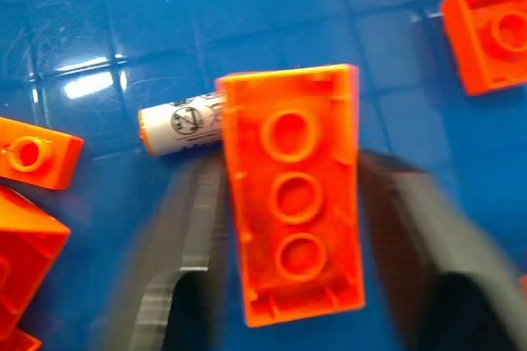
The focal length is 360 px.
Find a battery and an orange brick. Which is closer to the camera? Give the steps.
Battery: pixel (179, 125), depth ~ 11.8 cm
Orange brick: pixel (289, 121), depth ~ 9.3 cm
Depths: 9.3 < 11.8
Closer: orange brick
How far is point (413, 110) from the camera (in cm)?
13.7
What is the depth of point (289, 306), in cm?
9.5
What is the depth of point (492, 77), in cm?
12.7
